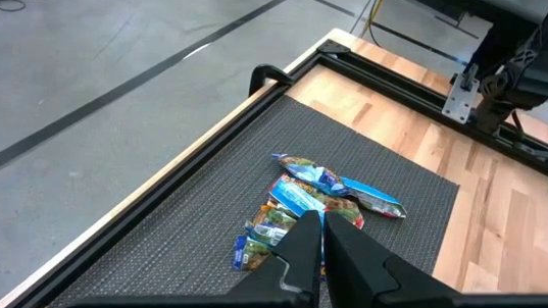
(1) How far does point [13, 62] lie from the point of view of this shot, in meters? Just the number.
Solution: 1.876
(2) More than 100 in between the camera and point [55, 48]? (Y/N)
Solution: N
